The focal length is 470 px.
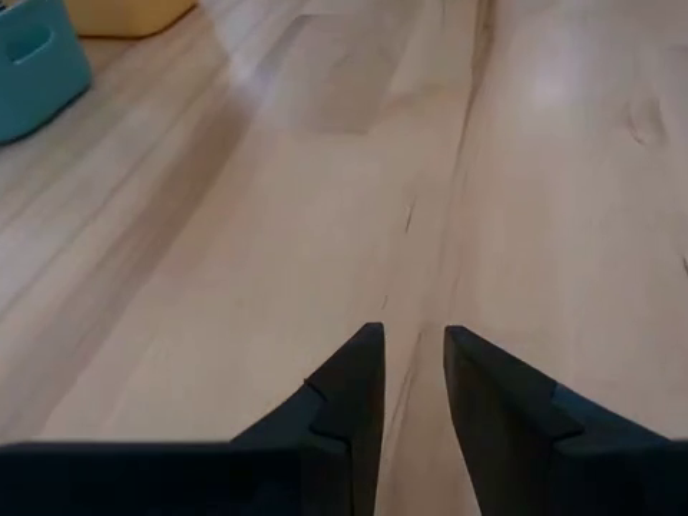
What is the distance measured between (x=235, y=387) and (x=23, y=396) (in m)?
0.074

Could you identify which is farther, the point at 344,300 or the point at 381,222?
the point at 381,222

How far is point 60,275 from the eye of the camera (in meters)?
0.199

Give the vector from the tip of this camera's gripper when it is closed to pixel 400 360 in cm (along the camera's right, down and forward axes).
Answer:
(0.2, 1.3, 4.0)

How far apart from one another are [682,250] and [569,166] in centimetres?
5.8

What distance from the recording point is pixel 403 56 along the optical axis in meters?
0.288

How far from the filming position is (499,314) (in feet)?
0.506

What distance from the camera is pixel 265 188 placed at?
218 mm

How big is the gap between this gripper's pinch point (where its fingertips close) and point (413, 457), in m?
0.040

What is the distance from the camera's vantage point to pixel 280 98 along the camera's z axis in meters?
0.274

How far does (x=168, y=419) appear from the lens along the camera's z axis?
0.484 feet

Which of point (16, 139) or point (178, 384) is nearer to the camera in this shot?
point (178, 384)

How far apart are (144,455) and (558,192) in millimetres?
190

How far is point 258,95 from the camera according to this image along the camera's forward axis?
28.0 centimetres

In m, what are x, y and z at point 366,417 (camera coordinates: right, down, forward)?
(0.003, 0.023, 0.067)

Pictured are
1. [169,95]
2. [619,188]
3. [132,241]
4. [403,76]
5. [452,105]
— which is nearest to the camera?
[619,188]

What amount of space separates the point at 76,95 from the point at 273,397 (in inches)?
10.43

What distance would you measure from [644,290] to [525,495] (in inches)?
4.68

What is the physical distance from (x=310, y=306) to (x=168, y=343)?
0.051 metres

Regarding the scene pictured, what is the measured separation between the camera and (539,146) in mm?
211

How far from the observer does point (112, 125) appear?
280 millimetres

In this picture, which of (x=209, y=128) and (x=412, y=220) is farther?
(x=209, y=128)

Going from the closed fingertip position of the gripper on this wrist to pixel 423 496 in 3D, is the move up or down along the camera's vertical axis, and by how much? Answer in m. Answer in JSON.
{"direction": "down", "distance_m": 0.043}

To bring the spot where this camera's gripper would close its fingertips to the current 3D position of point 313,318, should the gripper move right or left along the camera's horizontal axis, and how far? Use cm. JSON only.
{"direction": "left", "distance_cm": 2.7}

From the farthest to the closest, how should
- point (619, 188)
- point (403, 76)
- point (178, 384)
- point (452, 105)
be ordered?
point (403, 76) → point (452, 105) → point (619, 188) → point (178, 384)

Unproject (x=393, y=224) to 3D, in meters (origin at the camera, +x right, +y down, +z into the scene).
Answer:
(0.021, -0.014, 0.191)

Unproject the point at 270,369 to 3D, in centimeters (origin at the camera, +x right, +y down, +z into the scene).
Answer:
(-2.4, 3.7, 15.4)
